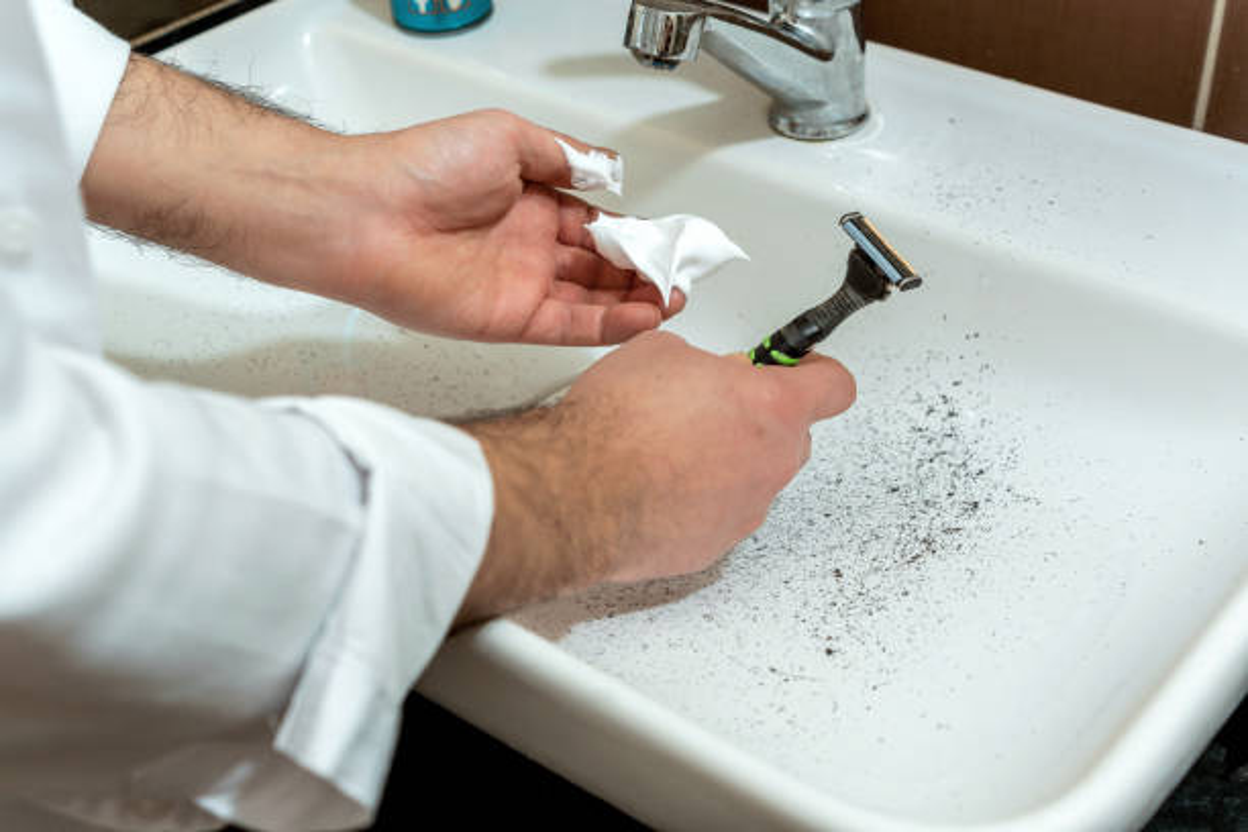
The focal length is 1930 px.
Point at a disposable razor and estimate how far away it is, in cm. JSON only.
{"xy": [847, 300], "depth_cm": 76.5}
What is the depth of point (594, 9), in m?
0.981
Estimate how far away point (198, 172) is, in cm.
80.0
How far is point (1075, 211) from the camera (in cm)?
81.5
